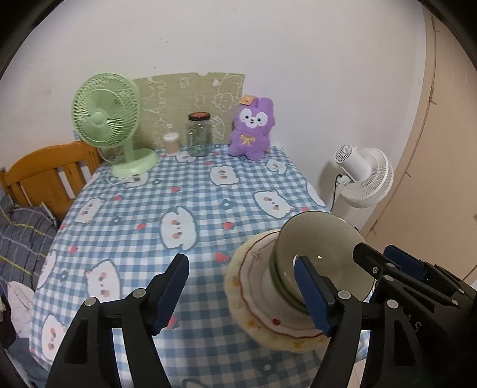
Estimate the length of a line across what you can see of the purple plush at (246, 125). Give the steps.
Real span: about 12.2 cm
Edges: (233, 123), (270, 131)
Apparent span = sqrt((270 - 233)^2 + (131 - 123)^2) = 38 px
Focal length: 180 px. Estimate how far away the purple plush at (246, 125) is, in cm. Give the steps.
Distance = focal length * real span / apparent span = 180 * 12.2 / 38 = 57.8 cm
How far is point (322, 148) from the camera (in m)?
0.752
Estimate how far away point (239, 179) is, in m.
0.500
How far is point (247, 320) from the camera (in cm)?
19.7
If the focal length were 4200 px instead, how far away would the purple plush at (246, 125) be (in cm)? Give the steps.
Distance = focal length * real span / apparent span = 4200 * 12.2 / 38 = 1348.4 cm
